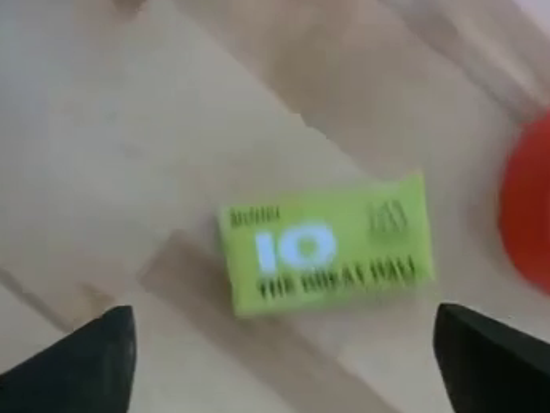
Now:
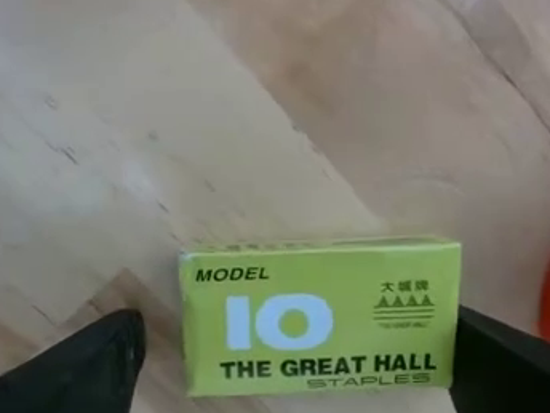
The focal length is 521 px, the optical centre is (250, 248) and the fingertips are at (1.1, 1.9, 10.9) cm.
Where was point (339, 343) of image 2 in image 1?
[342, 258]
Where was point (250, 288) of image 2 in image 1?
[271, 226]
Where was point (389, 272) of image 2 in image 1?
[372, 201]
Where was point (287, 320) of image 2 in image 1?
[301, 246]
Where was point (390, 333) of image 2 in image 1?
[380, 245]
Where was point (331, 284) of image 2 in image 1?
[331, 214]
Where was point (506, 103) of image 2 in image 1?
[443, 69]
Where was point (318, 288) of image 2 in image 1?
[322, 219]
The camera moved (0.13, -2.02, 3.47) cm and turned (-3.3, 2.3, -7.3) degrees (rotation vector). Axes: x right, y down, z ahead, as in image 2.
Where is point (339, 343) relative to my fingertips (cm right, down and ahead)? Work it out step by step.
In image 1: (342, 258)
Lens distortion: small
Corrected for the turn = (342, 258) rotated by (3.3, -2.3, 7.3) degrees = (321, 238)
Parallax in y = 238 - 343 = -105 px
Pixels from centre = 238 - 248 = -10 px
Depth = (focal length * move down - pixels from centre * move ahead) / parallax = (521 * (-2.02) - (-10) * 3.47) / (-105) = (-1052.42 - (-34.7)) / (-105) = -1017.72 / (-105) = 9.7 cm
Right of the camera = (x - centre x) * depth / focal length = (339 - 250) * 9.7 / 521 = 1.7 cm
Down from the camera = (y - centre y) * depth / focal length = (343 - 248) * 9.7 / 521 = 1.8 cm
From the fingertips = (right, down, depth) - fingertips = (1.7, 1.8, 9.7) - (1.1, 1.9, 10.9) = (0.6, -0.1, -1.2) cm
Would closing now pinch that exact spot? yes
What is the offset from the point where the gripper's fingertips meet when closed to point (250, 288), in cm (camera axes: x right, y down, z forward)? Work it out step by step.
In image 1: (271, 226)
Lens distortion: small
Corrected for the turn = (271, 226) rotated by (3.3, -2.3, 7.3) degrees = (255, 197)
Parallax in y = 197 - 288 = -91 px
Pixels from centre = 197 - 248 = -51 px
Depth = (focal length * move down - pixels from centre * move ahead) / parallax = (521 * (-2.02) - (-51) * 3.47) / (-91) = (-1052.42 - (-176.97)) / (-91) = -875.45 / (-91) = 9.6 cm
Right of the camera = (x - centre x) * depth / focal length = (250 - 250) * 9.6 / 521 = 0.0 cm
Down from the camera = (y - centre y) * depth / focal length = (288 - 248) * 9.6 / 521 = 0.7 cm
From the fingertips = (right, down, depth) - fingertips = (0.0, 0.7, 9.6) - (1.1, 1.9, 10.9) = (-1.1, -1.2, -1.3) cm
Would closing now pinch that exact spot? maybe
